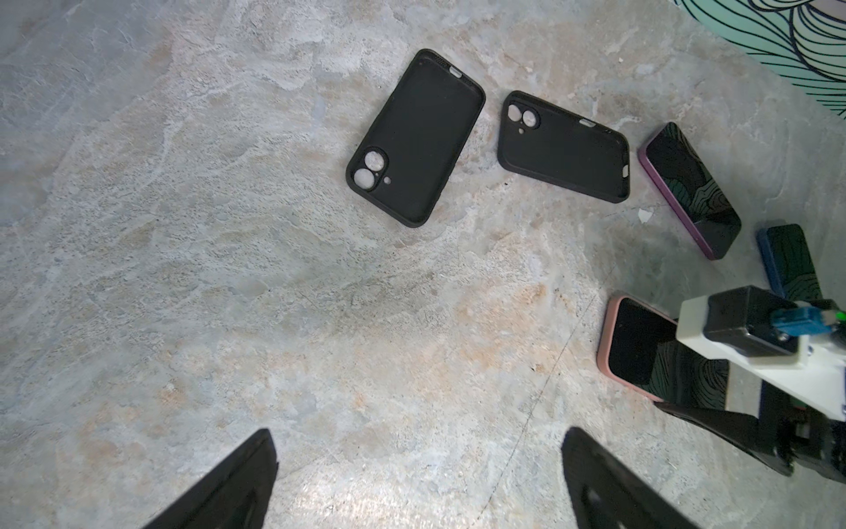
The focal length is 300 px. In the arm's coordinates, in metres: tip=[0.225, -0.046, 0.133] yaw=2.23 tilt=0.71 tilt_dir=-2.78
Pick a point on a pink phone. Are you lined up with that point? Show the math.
Pink phone: pixel (641, 357)
Where the gripper would land if lowered straight down: (370, 385)
Gap right in the picture: about 0.246 m
Gap up in the picture: about 0.014 m
Picture right, in the arm's axes = (cos(yaw), sin(yaw)) = (cos(2.23), sin(2.23)) = (-0.612, 0.790)
Picture up, in the arm's axes = (-sin(yaw), cos(yaw)) = (-0.790, -0.612)
Move = gap right * picture right + gap up * picture up = 0.246 * (-0.612, 0.790) + 0.014 * (-0.790, -0.612) = (-0.162, 0.186) m
Goal = tip + move = (0.225, -0.046) + (-0.162, 0.186) = (0.063, 0.140) m
Distance to move = sqrt((-0.162)^2 + 0.186^2) = 0.247 m
Lined up (within 0.02 m)? 0.247 >= 0.02, so no
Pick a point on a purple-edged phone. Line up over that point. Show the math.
Purple-edged phone: pixel (674, 166)
Where the gripper would land if lowered straight down: (370, 385)
Gap right in the picture: about 0.330 m
Gap up in the picture: about 0.205 m
Picture right, in the arm's axes = (cos(yaw), sin(yaw)) = (cos(2.23), sin(2.23)) = (-0.612, 0.790)
Picture up, in the arm's axes = (-sin(yaw), cos(yaw)) = (-0.790, -0.612)
Move = gap right * picture right + gap up * picture up = 0.330 * (-0.612, 0.790) + 0.205 * (-0.790, -0.612) = (-0.364, 0.135) m
Goal = tip + move = (0.225, -0.046) + (-0.364, 0.135) = (-0.139, 0.089) m
Distance to move = sqrt((-0.364)^2 + 0.135^2) = 0.388 m
Lined up before moving (within 0.02 m)? 0.388 >= 0.02, so no
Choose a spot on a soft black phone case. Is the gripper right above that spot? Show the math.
Soft black phone case: pixel (418, 133)
Where the gripper would land if lowered straight down: (370, 385)
Gap right in the picture: about 0.036 m
Gap up in the picture: about 0.195 m
Picture right, in the arm's axes = (cos(yaw), sin(yaw)) = (cos(2.23), sin(2.23)) = (-0.612, 0.790)
Picture up, in the arm's axes = (-sin(yaw), cos(yaw)) = (-0.790, -0.612)
Move = gap right * picture right + gap up * picture up = 0.036 * (-0.612, 0.790) + 0.195 * (-0.790, -0.612) = (-0.176, -0.091) m
Goal = tip + move = (0.225, -0.046) + (-0.176, -0.091) = (0.049, -0.137) m
Distance to move = sqrt((-0.176)^2 + (-0.091)^2) = 0.198 m
Lined up (within 0.02 m)? 0.198 >= 0.02, so no
